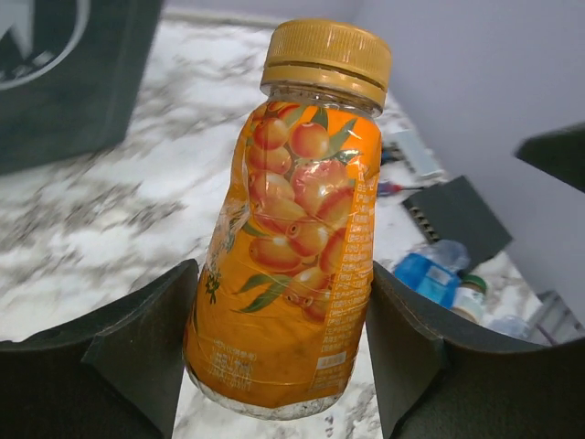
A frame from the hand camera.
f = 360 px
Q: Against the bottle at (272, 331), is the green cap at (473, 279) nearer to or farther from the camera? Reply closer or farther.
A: Farther
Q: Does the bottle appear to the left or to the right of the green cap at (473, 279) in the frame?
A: Left
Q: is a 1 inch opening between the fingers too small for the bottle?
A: Yes
